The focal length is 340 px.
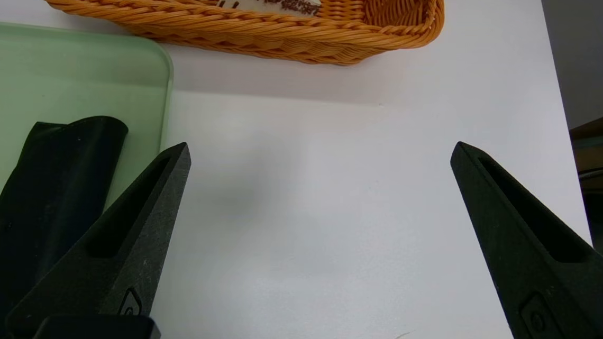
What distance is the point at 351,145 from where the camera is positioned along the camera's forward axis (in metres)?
0.32

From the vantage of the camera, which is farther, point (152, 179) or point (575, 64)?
point (575, 64)

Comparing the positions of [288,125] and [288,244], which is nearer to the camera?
[288,244]

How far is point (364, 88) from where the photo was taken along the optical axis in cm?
34.1

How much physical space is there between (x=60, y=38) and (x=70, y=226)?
0.18m

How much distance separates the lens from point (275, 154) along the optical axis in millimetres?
306

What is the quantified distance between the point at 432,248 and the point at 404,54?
19.8cm

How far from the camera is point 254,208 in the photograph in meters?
0.29

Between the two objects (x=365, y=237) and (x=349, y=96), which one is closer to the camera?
(x=365, y=237)

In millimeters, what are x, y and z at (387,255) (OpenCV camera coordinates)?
(74, 74, 298)

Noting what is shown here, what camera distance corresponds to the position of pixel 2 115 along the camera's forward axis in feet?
0.89

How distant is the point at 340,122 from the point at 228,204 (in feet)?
0.42

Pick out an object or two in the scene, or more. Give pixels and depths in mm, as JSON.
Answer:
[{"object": "white table", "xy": [319, 214], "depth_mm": 298}]

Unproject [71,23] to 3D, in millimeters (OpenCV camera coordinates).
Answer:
(-210, -134, 303)

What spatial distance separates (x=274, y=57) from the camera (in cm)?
32.6

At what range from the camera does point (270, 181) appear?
298 mm

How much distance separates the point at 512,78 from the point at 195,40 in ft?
1.09

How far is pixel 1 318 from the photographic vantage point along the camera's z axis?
204mm
